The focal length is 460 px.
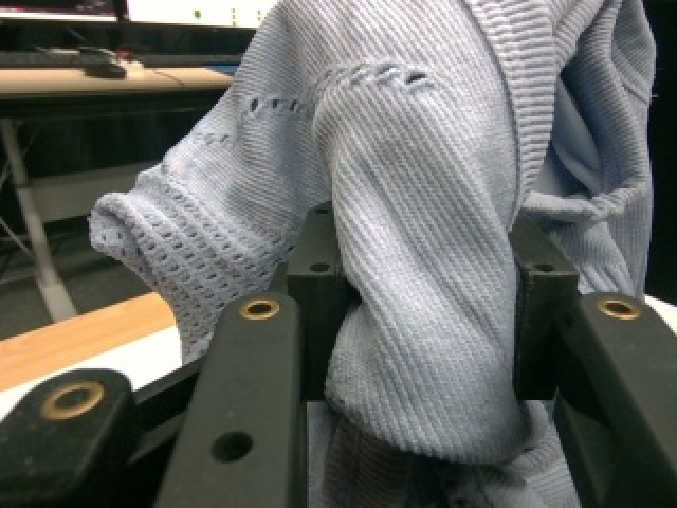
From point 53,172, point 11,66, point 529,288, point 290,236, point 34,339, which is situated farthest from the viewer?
point 53,172

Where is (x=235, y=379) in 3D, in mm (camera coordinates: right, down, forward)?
(-13, 17, 62)

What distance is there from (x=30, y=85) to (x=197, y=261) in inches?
55.90

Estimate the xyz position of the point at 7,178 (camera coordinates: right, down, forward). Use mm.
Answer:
(-1067, -244, 1579)

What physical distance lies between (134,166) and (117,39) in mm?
446

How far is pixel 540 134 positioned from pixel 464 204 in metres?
0.03

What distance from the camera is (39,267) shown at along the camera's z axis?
1690 mm

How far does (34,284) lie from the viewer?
1.77 meters

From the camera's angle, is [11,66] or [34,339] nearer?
[34,339]

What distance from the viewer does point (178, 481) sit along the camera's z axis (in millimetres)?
48

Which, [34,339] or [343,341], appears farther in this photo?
[34,339]

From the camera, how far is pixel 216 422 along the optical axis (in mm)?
56

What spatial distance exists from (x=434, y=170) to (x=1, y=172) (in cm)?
188.2

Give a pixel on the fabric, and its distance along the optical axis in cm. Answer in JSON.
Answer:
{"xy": [428, 263], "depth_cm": 8.1}

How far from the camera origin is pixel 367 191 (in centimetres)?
8.3

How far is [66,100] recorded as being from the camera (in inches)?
51.29

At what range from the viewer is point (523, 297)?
0.08 meters

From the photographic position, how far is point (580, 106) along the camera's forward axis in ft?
0.40
